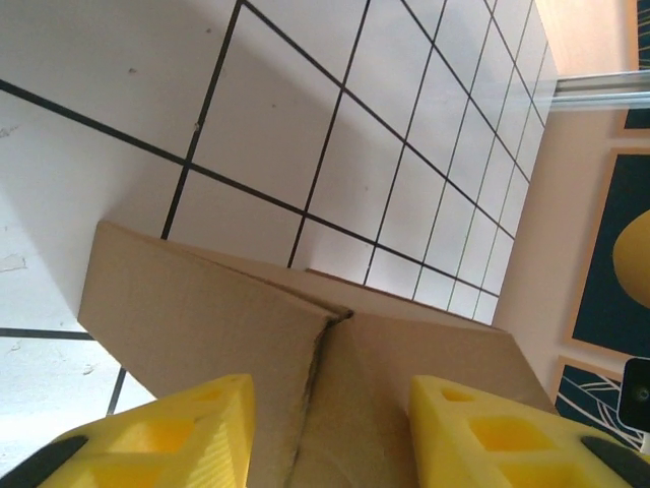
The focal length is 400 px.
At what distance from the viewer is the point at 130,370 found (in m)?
0.16

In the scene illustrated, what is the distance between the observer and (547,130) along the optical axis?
2.347ft

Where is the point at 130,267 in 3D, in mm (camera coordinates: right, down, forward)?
(-82, 9, 169)

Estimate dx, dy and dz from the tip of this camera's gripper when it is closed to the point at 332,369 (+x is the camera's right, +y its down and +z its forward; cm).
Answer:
(0.1, -0.4, 0.3)

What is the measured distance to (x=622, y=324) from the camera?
59.8 cm

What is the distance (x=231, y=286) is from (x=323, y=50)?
21.8cm

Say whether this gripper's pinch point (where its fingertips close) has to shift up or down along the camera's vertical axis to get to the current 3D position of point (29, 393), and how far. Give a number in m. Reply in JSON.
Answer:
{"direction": "down", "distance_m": 0.035}

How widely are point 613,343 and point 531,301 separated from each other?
12.6 centimetres

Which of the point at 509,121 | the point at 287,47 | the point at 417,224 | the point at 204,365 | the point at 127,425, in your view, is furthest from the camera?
the point at 509,121

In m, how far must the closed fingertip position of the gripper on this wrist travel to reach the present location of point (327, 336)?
0.01

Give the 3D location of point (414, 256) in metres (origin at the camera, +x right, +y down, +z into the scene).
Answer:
(0.098, 0.011, 0.431)

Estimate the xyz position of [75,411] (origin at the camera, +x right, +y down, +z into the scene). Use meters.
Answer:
(-0.126, 0.084, 0.202)

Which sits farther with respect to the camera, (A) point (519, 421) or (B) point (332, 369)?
(B) point (332, 369)

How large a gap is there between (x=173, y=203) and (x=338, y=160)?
0.460 ft

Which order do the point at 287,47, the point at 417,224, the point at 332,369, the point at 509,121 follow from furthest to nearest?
the point at 509,121 → the point at 417,224 → the point at 287,47 → the point at 332,369

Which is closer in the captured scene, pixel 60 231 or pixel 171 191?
pixel 60 231

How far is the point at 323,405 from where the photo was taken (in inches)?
3.78

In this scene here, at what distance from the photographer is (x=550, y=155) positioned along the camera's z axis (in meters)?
0.70

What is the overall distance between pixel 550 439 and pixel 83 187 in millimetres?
202

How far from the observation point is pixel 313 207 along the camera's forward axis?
0.30 metres

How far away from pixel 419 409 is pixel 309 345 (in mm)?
32

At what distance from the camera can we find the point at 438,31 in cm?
38.5

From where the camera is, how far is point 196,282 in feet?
0.46

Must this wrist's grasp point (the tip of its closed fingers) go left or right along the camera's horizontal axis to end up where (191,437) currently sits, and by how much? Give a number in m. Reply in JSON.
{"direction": "left", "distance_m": 0.022}

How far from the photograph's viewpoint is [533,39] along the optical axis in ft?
1.87

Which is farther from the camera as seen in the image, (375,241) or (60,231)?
(375,241)

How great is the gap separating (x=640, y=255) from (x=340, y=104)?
0.57 m
